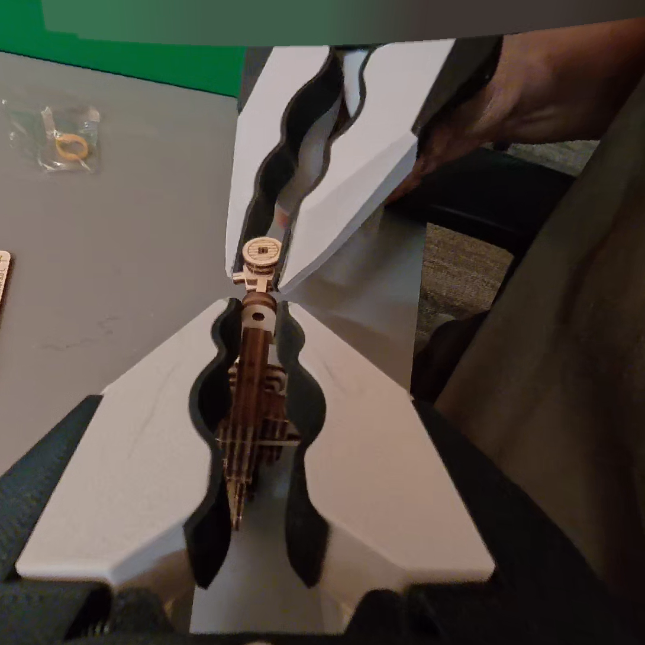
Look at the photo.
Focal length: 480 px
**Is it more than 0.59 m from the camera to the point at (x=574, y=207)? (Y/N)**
N.

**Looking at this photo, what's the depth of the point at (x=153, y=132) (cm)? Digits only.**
33.3

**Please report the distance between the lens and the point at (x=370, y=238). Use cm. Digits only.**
33.1

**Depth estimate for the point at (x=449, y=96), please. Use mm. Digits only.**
161

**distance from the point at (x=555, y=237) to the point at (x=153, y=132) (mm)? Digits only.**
264

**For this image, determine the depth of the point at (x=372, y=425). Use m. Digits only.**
0.088

